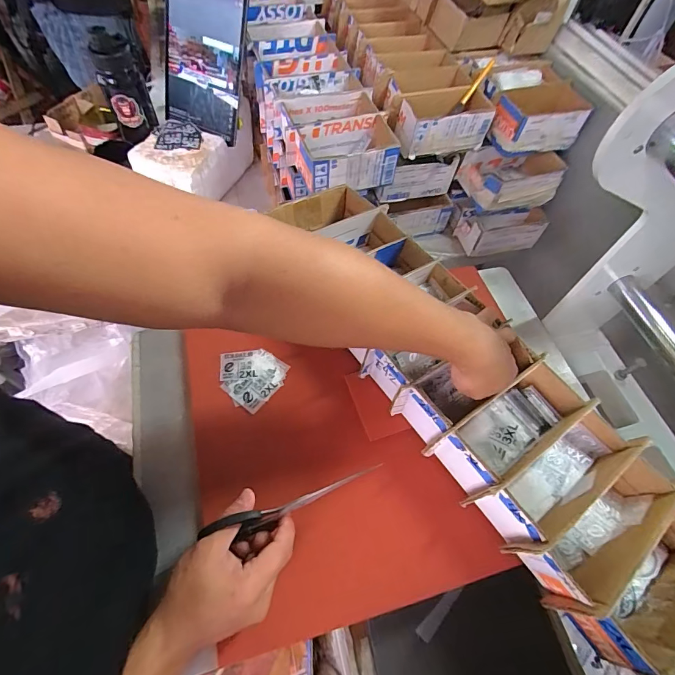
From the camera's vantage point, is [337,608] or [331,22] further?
[331,22]

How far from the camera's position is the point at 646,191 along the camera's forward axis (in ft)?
1.307

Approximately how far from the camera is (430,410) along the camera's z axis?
410 mm

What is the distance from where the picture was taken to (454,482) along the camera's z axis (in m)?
0.439

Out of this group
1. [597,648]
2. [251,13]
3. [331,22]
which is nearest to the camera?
[597,648]

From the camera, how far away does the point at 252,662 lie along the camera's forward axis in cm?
99.8

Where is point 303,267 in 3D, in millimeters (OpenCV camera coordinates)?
(-22, -45, 244)

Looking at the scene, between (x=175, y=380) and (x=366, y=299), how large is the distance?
0.341 meters

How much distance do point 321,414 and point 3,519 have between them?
0.304 meters

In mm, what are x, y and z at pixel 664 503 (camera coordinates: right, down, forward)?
(329, 167, 385)

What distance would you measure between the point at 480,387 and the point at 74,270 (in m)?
0.351

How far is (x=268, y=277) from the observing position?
9.46 inches

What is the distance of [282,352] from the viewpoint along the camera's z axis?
52.1cm

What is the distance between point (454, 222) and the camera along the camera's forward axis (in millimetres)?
813

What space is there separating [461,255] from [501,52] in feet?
1.357

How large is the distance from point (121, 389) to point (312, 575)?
52.9 cm

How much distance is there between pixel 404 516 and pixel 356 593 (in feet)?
0.297

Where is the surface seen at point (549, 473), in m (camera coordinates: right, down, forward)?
(0.237, 0.151, 0.427)

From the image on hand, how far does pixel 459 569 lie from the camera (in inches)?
15.67

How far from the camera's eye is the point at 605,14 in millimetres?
773

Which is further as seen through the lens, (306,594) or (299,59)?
(299,59)

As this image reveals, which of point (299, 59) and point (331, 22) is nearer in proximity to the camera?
point (299, 59)

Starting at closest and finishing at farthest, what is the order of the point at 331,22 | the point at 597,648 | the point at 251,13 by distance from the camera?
the point at 597,648 → the point at 251,13 → the point at 331,22
